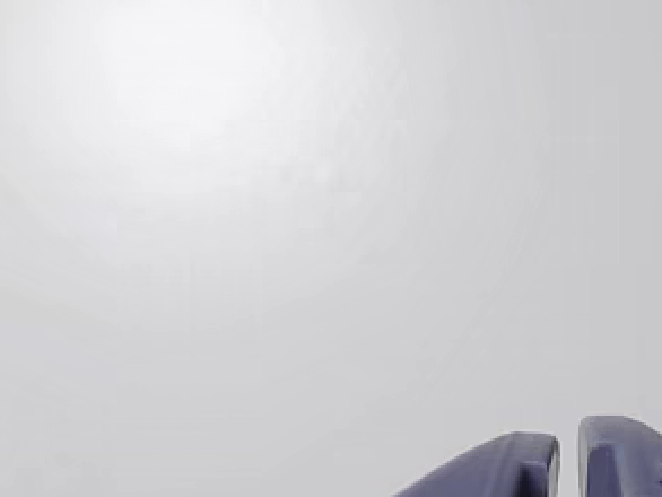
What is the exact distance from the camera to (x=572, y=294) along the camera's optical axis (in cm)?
28.6

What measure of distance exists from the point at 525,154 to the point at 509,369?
0.165 ft

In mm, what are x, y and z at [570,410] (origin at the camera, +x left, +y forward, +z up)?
(-56, 285, -38)

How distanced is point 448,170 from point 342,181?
0.025 metres

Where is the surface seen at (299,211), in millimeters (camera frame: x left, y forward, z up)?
(7, 294, 9)

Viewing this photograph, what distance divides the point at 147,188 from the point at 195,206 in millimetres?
13

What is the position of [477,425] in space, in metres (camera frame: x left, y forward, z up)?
(-0.034, 0.288, -0.042)

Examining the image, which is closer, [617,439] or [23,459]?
[617,439]

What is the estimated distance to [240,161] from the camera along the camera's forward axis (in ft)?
0.970

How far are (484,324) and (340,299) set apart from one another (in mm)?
34

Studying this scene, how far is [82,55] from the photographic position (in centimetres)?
30.2

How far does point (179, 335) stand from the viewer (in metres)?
0.297

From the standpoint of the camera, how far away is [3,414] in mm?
302

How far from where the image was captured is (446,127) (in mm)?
290

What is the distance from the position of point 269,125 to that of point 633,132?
0.282 feet

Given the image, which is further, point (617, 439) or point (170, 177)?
point (170, 177)

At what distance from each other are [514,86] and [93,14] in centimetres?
10.6

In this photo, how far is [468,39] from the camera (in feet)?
0.949

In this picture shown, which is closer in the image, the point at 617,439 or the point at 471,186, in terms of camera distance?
the point at 617,439

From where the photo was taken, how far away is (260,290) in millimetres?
295

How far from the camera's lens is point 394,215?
29.1 cm
